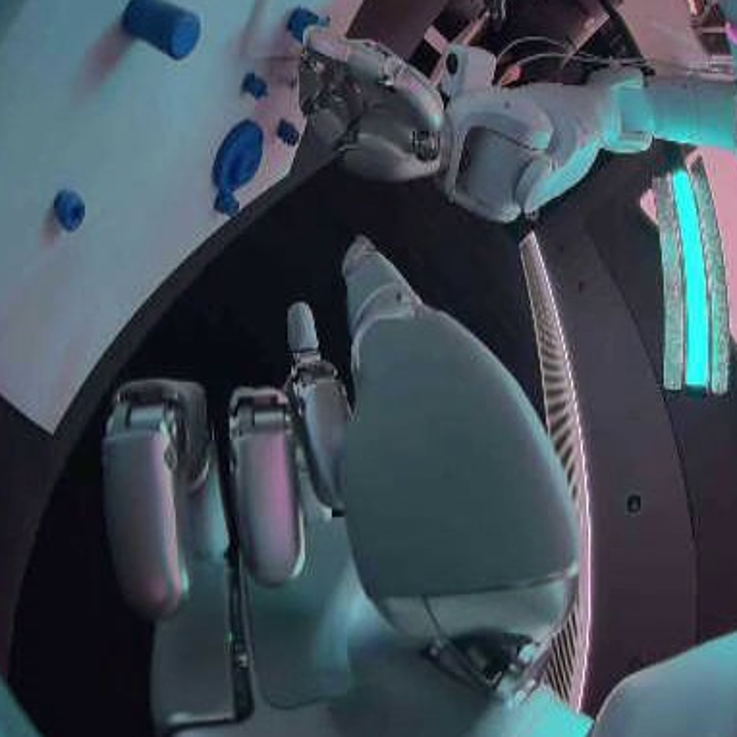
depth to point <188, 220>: 8 in
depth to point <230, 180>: 8 in
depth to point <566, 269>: 69 in
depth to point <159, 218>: 6 in
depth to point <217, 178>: 8 in
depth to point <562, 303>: 66 in
